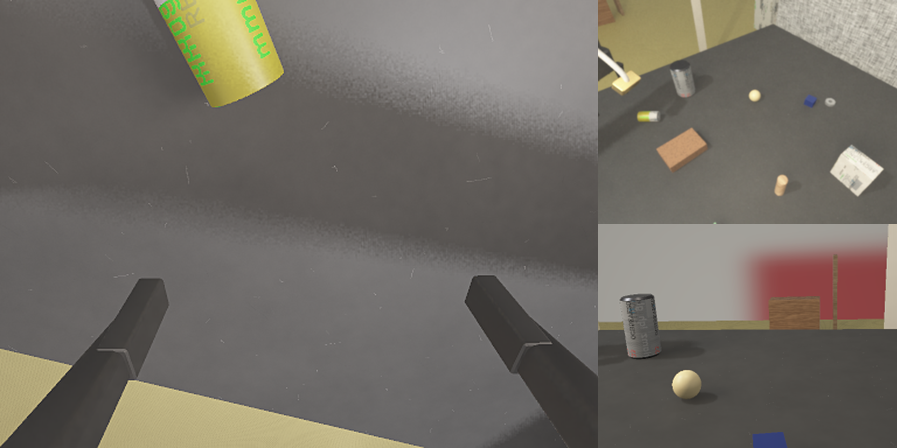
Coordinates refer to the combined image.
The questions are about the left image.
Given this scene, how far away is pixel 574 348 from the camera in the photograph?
278mm

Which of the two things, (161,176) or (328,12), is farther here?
(161,176)

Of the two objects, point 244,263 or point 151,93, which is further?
point 244,263

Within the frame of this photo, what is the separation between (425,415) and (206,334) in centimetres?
22.5

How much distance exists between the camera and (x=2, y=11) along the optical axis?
0.13 meters

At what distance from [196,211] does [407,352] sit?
0.20m

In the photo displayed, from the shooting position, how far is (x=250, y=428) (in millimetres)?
2003

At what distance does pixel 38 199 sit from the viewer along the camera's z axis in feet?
0.57

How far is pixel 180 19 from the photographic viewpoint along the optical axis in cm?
11.2

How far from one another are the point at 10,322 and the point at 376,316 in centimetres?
24.4

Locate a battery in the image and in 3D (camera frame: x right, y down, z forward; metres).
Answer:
(223, 45), at (-0.026, -0.061, 0.114)

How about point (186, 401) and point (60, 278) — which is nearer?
point (60, 278)

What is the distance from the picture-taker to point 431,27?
0.476 ft

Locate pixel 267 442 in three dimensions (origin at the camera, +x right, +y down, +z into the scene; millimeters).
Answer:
(-194, 1364, 2106)

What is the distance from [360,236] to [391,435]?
0.25 meters

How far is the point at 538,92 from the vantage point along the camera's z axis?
0.16m

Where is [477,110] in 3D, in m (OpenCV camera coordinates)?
(0.088, -0.056, 0.166)

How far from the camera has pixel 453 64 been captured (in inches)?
6.04
